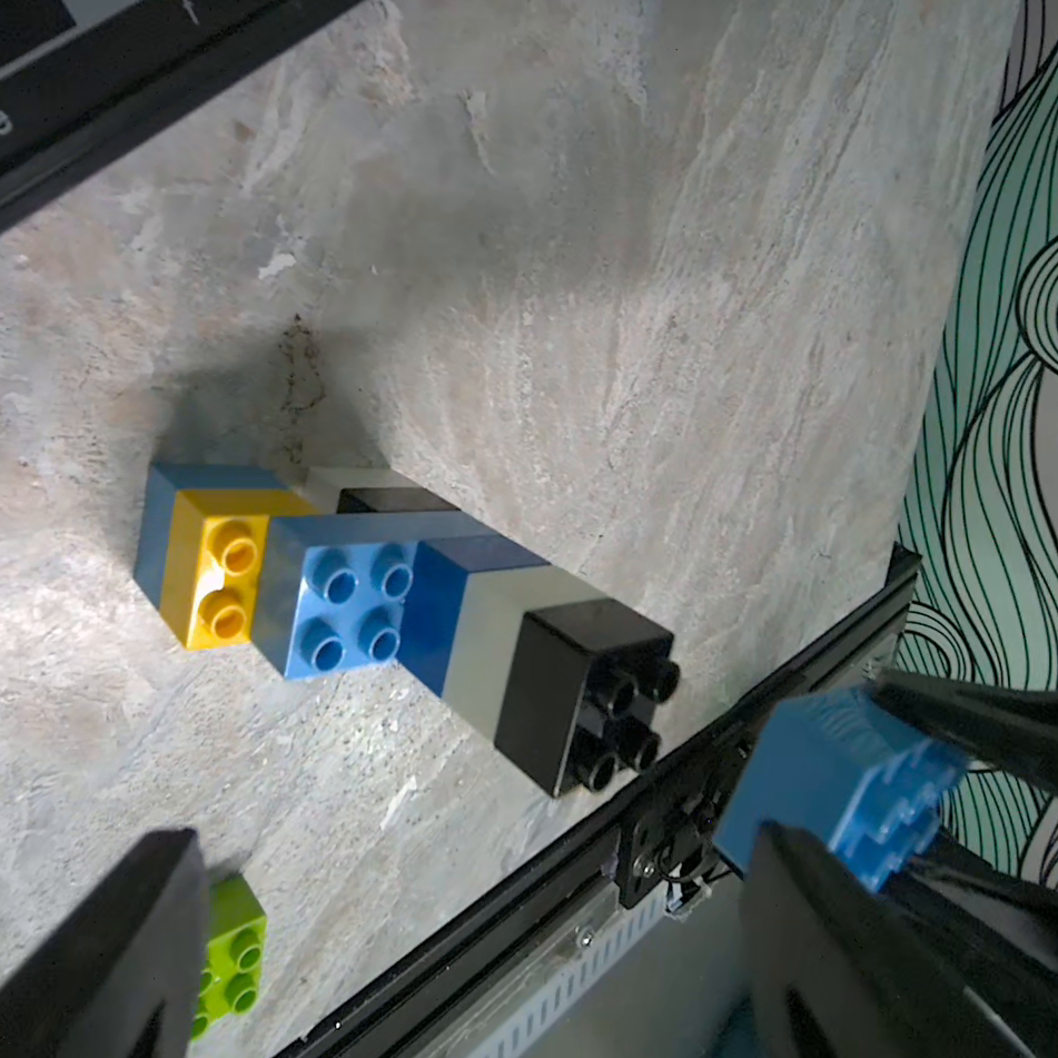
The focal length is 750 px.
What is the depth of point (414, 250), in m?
0.235
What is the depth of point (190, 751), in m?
0.231
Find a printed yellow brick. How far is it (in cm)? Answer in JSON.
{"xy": [221, 521], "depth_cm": 17.7}
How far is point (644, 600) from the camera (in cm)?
38.1
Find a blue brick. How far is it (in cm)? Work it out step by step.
Pixel: (844, 775)
Opposite edges: (751, 757), (931, 840)
Size in pixels = √((931 - 751)² + (840 - 757)²) = 198 px
Real size ≈ 4.2 cm
Distance from the camera = focal length × real size / size in pixels = 750 × 4.2 / 198 = 15.9 cm
